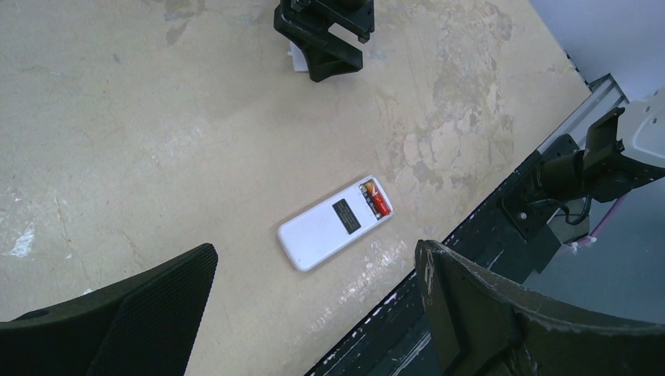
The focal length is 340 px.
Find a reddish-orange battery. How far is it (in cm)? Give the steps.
Location: (375, 193)
Opposite edges: (367, 181), (387, 214)
Apparent size = √((387 - 367)² + (214 - 181)²) = 39 px
Physical size ≈ 4.3 cm
Distance = focal length · physical size / apparent size = 340 · 4.3 / 39 = 37.5 cm
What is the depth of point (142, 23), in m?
0.353
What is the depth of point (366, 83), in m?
0.434
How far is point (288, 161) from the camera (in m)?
0.375
